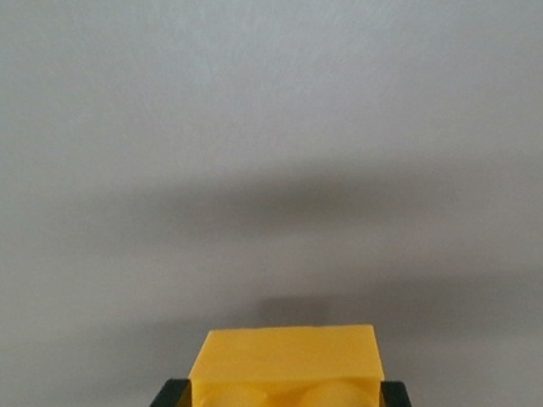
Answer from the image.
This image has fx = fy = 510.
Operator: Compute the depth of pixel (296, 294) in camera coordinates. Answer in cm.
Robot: I'd say 26.2 centimetres.
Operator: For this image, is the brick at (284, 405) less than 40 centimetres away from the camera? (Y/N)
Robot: Y
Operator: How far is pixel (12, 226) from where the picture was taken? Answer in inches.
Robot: Estimated at 10.4 inches.
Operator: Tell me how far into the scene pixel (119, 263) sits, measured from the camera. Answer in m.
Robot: Looks like 0.265 metres.
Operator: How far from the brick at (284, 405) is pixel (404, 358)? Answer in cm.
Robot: That's roughly 13.0 centimetres.
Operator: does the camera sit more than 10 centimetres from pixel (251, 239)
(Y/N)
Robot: Y
